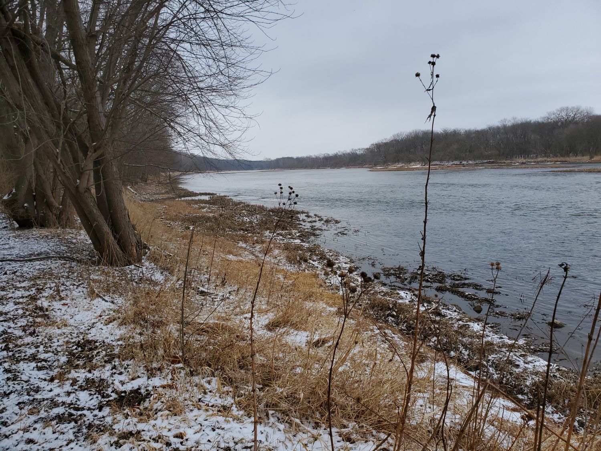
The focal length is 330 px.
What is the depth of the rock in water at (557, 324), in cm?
631.4
